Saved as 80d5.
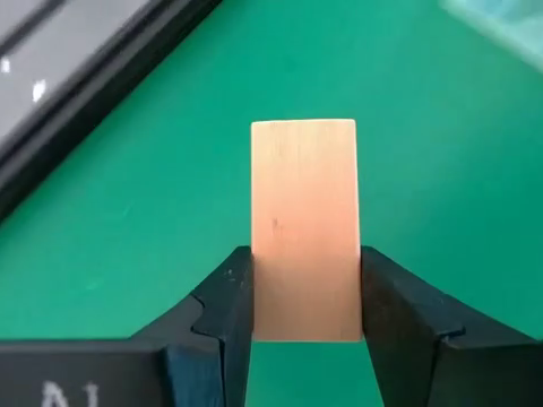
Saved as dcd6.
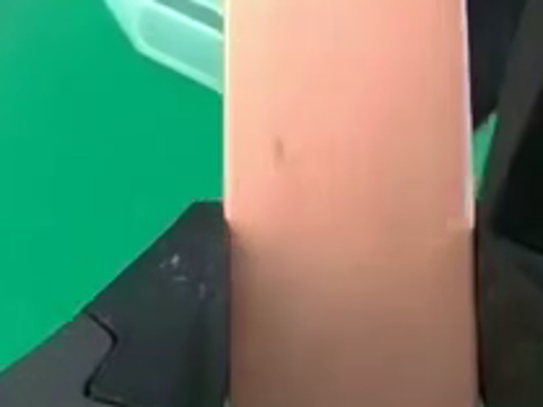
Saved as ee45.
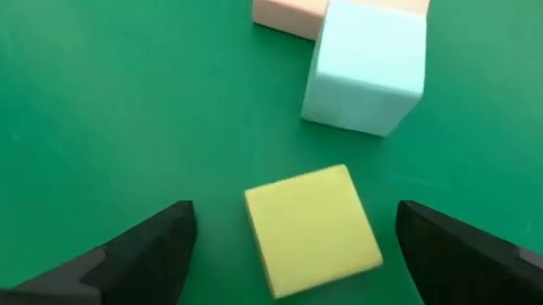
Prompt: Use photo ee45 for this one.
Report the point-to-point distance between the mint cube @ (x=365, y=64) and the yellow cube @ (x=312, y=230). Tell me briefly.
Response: Roughly 4.5cm in a straight line.

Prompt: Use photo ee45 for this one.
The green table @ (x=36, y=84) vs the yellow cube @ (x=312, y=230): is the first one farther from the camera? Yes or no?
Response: Yes.

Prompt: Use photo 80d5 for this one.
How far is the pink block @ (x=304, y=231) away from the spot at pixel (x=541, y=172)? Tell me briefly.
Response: Best guess: 14.4cm.

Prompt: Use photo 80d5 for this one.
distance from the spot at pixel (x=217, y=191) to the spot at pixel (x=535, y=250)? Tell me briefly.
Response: 15.2cm

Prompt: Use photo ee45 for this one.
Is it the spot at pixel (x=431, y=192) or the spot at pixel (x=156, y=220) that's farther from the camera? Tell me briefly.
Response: The spot at pixel (x=431, y=192) is the farther one.

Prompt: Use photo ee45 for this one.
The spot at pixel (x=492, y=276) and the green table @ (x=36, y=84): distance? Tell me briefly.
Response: Best guess: 13.2cm.

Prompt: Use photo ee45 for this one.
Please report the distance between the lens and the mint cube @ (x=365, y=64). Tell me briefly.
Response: The mint cube @ (x=365, y=64) sits about 9.4cm away.

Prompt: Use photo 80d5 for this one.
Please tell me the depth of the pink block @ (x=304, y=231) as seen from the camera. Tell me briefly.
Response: 10.1cm.

